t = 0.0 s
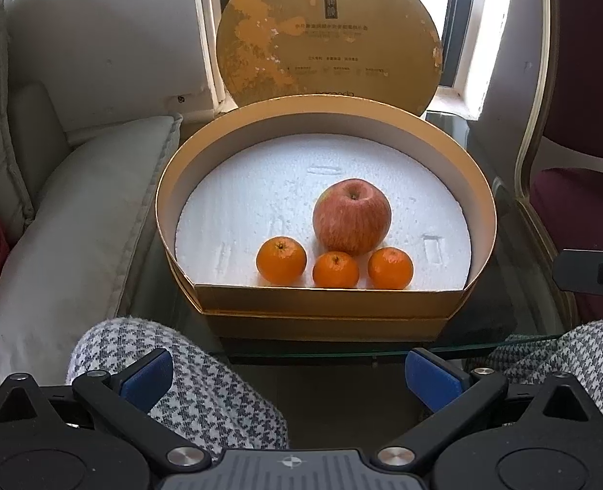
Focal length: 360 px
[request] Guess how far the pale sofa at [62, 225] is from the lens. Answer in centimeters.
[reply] 41.1
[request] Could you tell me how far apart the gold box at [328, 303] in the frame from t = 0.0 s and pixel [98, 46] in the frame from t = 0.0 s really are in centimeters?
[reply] 59.7
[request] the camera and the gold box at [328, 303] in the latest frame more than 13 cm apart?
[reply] Yes.
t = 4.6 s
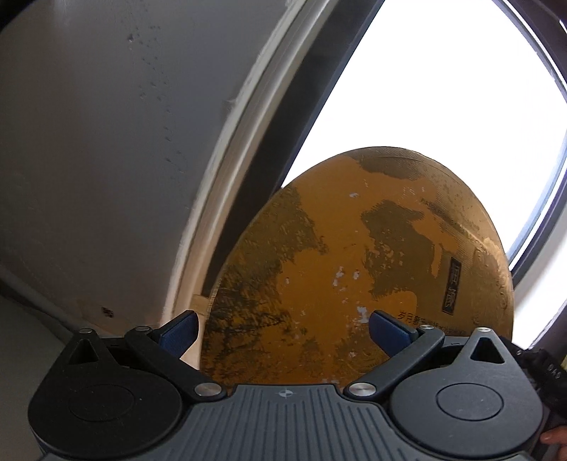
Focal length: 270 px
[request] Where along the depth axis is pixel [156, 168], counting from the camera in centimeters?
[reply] 15.6
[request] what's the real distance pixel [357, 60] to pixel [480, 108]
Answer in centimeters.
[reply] 18.8
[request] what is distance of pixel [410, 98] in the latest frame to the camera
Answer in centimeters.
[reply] 25.4
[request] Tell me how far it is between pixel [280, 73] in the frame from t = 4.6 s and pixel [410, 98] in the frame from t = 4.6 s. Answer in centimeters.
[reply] 18.1
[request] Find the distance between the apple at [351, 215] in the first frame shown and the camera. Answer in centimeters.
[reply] 35.1
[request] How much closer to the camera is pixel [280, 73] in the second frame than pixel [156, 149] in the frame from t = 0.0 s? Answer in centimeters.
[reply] 34.5
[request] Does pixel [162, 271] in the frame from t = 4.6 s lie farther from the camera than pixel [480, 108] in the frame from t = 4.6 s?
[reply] No.
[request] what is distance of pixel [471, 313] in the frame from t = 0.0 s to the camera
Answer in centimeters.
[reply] 37.6
